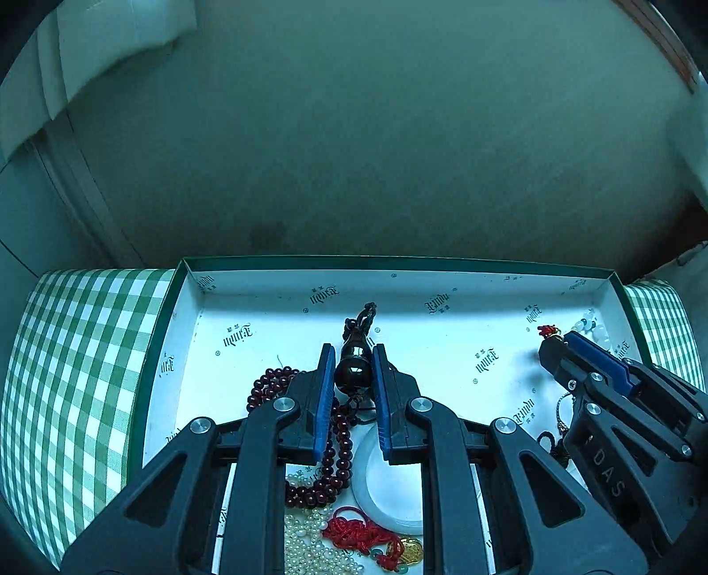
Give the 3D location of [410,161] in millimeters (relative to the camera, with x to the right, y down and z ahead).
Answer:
(79, -176, 348)

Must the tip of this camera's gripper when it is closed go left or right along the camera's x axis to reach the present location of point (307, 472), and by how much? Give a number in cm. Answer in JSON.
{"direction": "left", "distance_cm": 2.2}

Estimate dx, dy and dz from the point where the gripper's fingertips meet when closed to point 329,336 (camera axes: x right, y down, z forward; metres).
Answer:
(-0.014, -0.007, 0.022)

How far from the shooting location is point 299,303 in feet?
0.534

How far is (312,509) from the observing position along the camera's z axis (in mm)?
88

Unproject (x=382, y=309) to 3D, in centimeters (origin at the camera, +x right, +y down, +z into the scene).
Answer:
(1.7, 1.4, 16.4)

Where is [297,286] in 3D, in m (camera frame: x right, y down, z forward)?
(-0.034, 0.000, 0.158)

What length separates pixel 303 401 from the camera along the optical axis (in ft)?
0.272

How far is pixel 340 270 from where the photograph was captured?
0.496 feet

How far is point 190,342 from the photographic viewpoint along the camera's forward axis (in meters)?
0.142

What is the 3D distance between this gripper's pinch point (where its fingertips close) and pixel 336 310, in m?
0.039

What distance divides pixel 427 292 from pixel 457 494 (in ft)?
0.423

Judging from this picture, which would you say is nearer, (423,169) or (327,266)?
(327,266)

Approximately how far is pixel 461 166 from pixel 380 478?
0.385m

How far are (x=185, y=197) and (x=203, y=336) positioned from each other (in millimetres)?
375

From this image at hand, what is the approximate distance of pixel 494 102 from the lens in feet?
0.835

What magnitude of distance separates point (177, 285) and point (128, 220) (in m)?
0.509

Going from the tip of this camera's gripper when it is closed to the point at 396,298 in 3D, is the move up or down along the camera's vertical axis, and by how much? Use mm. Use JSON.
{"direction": "up", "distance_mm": 28}

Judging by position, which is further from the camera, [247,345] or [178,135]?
[178,135]

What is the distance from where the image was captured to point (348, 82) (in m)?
0.256

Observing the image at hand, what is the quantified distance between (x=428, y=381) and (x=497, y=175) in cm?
35.2

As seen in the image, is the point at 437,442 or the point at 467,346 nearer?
the point at 437,442

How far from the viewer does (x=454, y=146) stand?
0.320 meters

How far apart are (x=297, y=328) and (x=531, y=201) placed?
43.7 cm

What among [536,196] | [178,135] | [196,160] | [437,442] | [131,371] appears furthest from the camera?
[536,196]

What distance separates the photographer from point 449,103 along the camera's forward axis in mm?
268

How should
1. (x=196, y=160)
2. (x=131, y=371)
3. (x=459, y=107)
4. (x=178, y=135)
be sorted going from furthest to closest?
(x=196, y=160)
(x=178, y=135)
(x=459, y=107)
(x=131, y=371)
